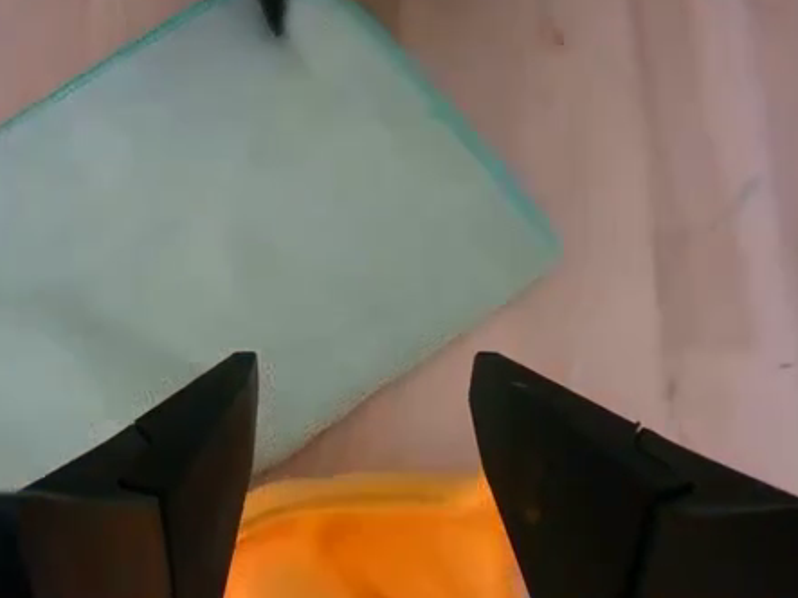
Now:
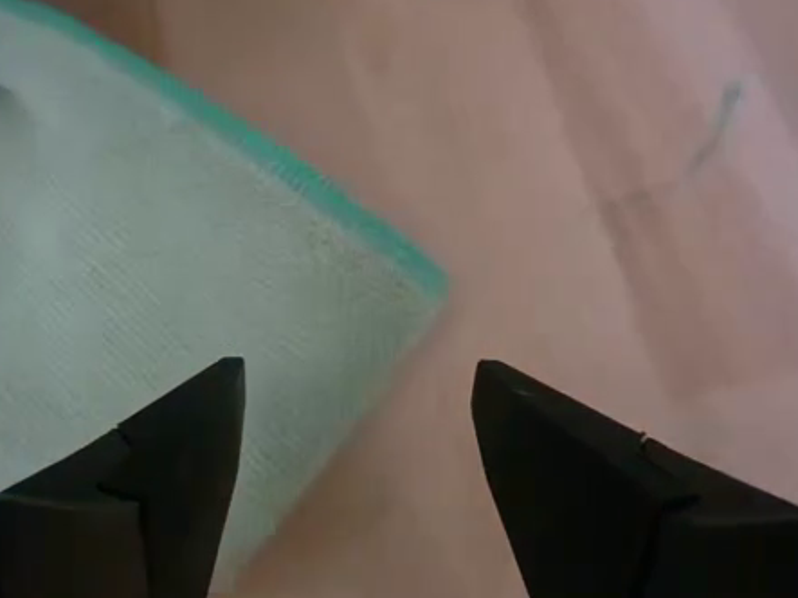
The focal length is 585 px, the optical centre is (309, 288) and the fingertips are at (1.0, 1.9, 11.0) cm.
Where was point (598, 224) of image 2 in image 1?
[649, 242]
